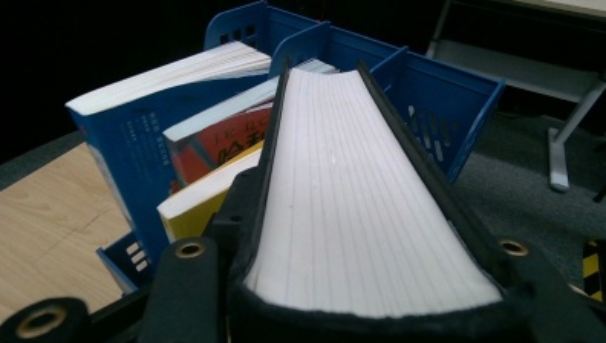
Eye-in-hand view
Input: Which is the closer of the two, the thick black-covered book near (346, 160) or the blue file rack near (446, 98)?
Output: the thick black-covered book
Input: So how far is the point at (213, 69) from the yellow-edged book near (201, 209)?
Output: about 14.2 centimeters
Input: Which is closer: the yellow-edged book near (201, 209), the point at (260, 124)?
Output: the yellow-edged book near (201, 209)
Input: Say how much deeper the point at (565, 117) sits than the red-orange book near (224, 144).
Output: about 165.9 centimeters
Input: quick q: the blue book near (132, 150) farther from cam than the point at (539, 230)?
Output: no
